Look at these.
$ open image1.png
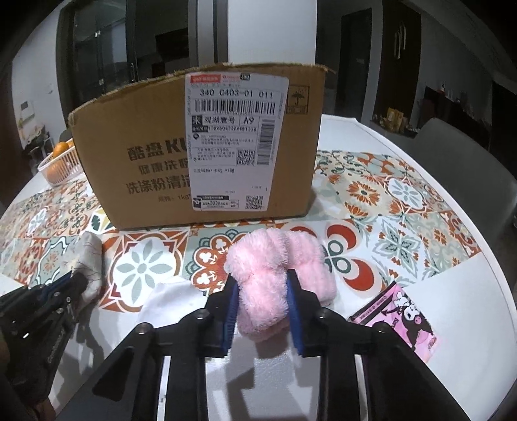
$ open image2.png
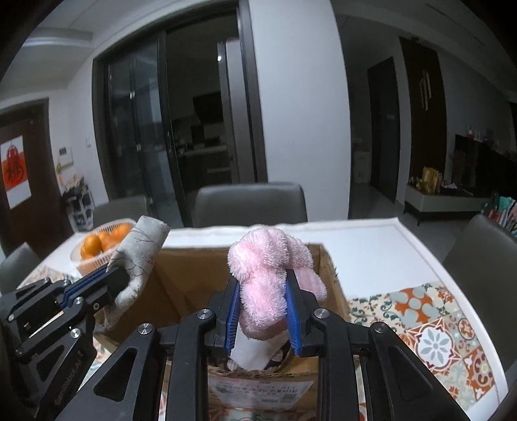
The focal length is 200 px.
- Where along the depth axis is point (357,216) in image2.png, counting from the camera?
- 214.5 cm from the camera.
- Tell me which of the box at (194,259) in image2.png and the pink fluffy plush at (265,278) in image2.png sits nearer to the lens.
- The pink fluffy plush is closest.
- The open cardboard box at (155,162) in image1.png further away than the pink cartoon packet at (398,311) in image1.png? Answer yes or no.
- yes
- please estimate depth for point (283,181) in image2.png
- About 134.8 cm from the camera.
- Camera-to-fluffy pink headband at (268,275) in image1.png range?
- Somewhere near 10.8 cm.
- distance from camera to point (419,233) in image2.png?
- The depth is 162.7 cm.
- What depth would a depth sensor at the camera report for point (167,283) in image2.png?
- About 26.0 cm.
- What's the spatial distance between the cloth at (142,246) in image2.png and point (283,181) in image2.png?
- Approximately 126.4 cm.
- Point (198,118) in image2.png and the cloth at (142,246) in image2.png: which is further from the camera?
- Point (198,118) in image2.png is deeper.
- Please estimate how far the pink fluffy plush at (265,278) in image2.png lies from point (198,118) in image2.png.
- It's about 371.6 cm.
